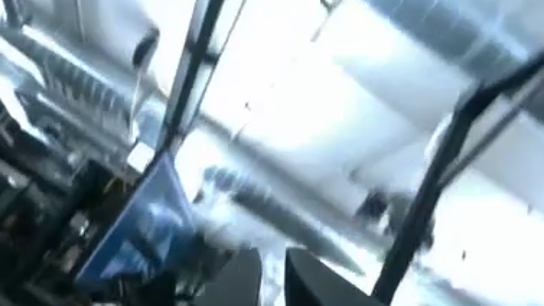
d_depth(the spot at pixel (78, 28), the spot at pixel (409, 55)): 0.64 metres.
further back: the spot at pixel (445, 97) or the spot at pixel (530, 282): The spot at pixel (530, 282).
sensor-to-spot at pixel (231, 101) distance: 3.88 metres.
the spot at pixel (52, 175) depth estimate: 4.35 metres.
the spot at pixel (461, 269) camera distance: 4.48 metres.
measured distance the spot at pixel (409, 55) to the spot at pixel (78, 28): 2.29 metres.
